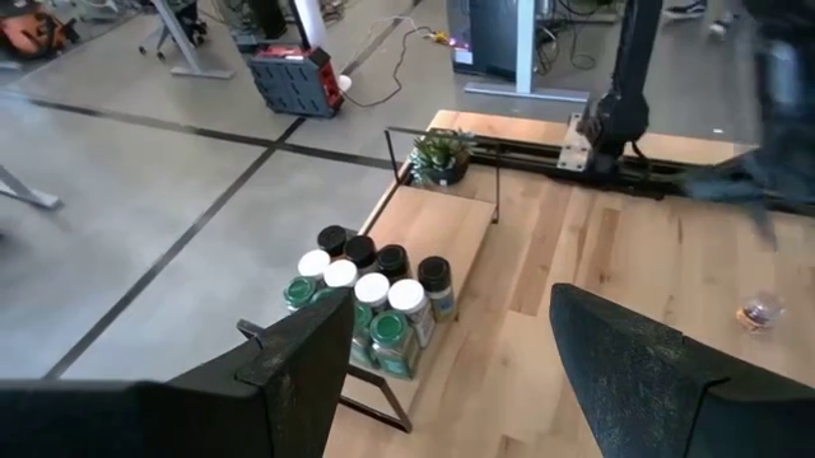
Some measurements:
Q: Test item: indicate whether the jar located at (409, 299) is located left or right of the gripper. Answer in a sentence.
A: Relative to the gripper, the jar located at (409, 299) is on the left.
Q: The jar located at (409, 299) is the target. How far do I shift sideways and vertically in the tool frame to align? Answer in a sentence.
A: The alignment correction needed for the jar located at (409, 299) in gripper coordinates is 13 millimeters to the left and 197 millimeters down.
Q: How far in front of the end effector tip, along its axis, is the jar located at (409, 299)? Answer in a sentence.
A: The forward distance from the fingertips along the approach axis to the jar located at (409, 299) is 355 millimeters.
